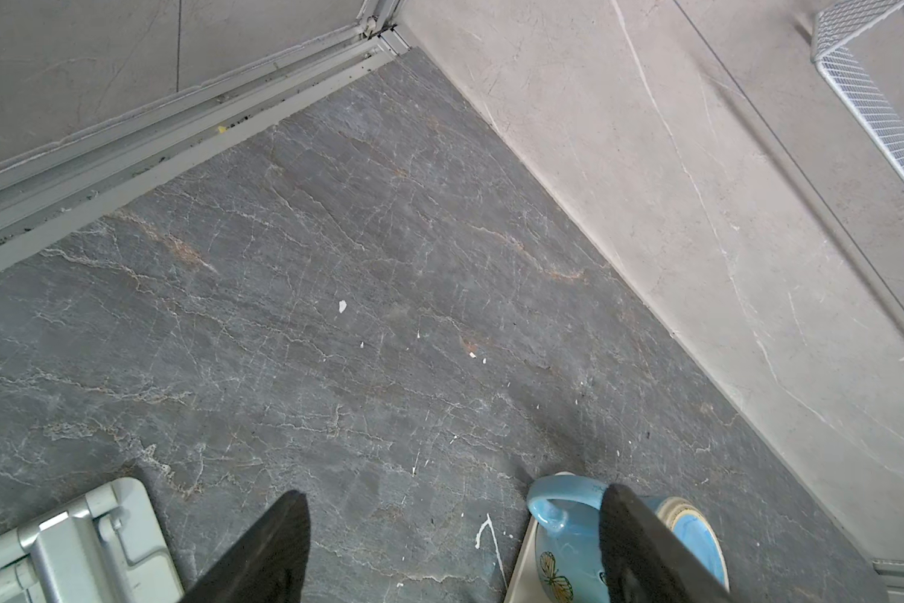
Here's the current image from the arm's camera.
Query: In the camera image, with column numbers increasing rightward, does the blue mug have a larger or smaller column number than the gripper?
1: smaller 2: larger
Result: 2
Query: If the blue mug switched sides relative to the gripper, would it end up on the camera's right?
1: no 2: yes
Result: 1
